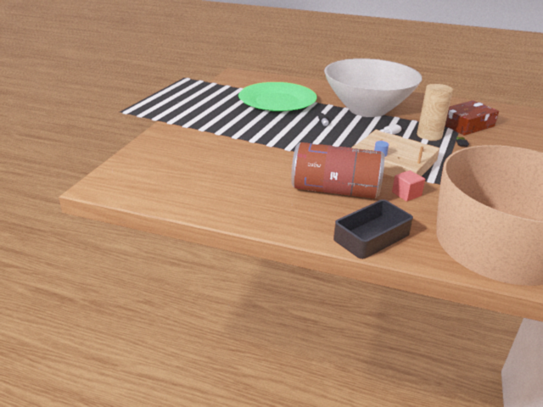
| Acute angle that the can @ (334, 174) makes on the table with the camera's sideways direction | 12 deg |
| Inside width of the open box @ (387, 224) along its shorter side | 0.047 m |
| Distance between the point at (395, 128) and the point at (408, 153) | 0.116 m |
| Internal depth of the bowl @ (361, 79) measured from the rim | 0.065 m |
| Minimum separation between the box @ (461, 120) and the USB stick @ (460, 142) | 0.021 m |
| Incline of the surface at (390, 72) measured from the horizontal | 59 deg |
